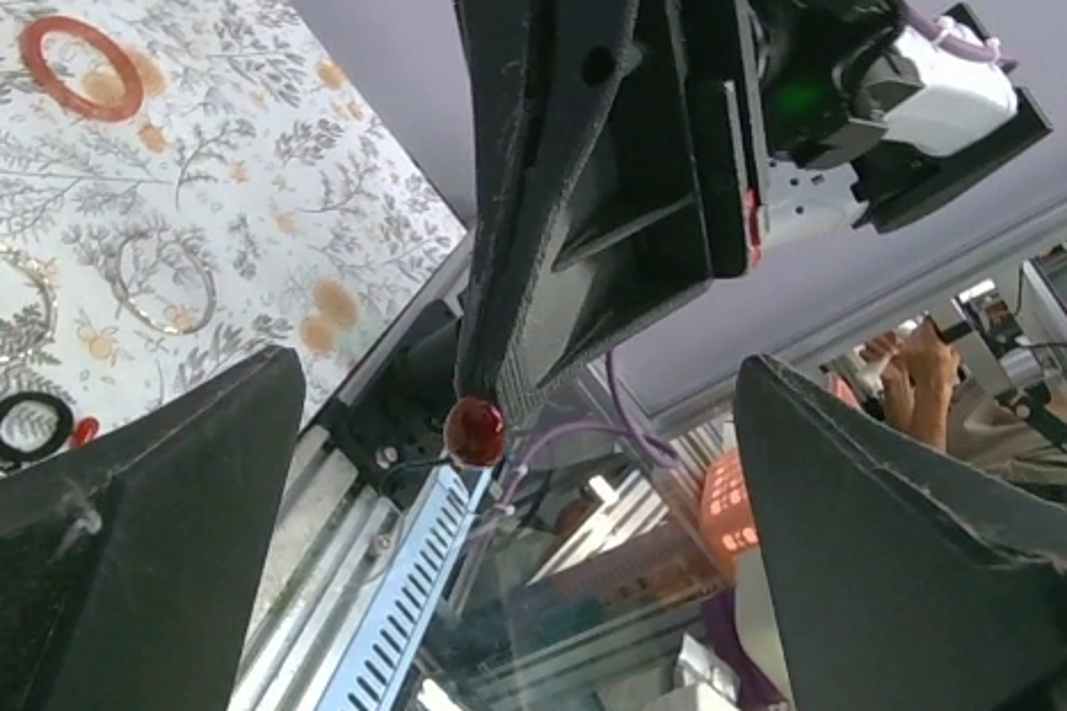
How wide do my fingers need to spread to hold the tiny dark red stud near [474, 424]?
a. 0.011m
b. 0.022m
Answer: a
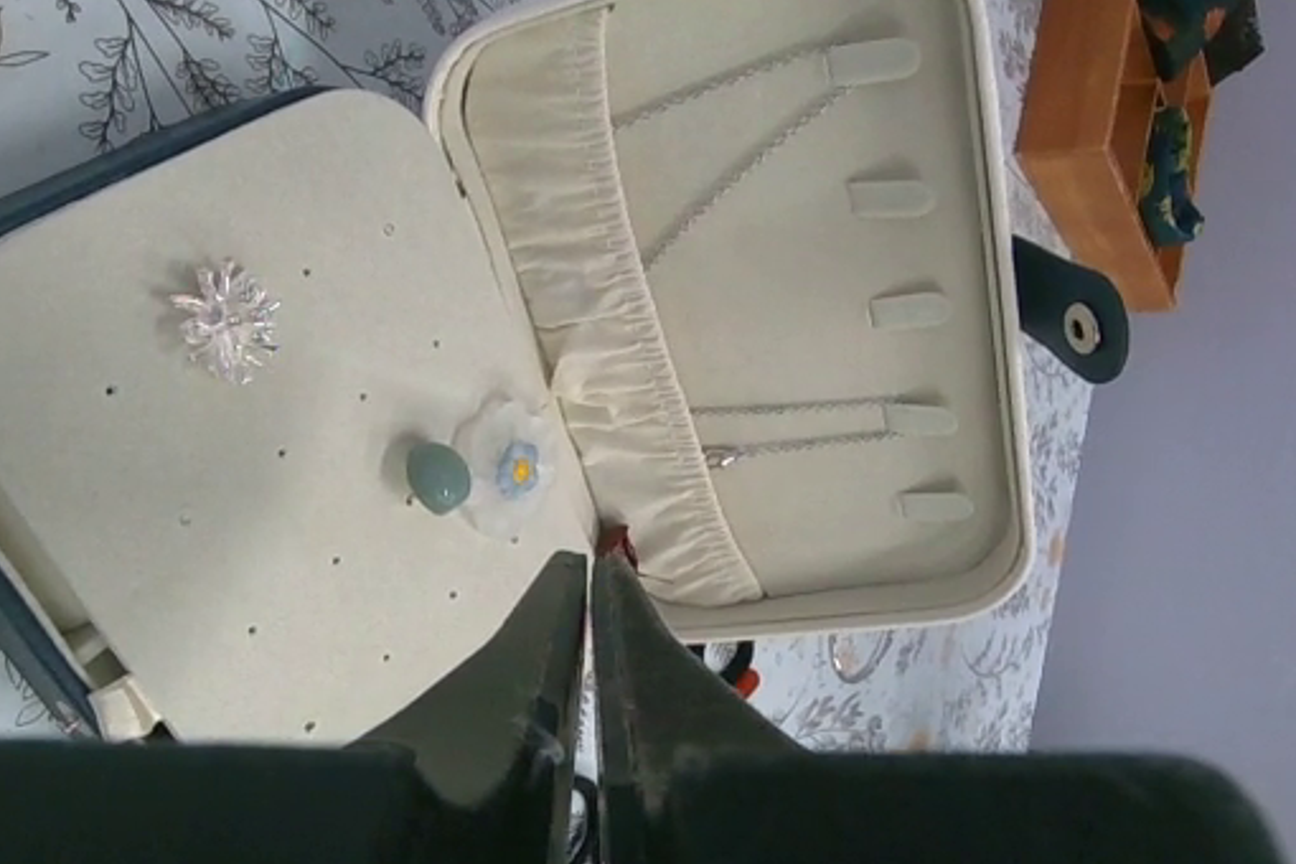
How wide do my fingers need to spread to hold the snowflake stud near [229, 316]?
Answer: 0.017m
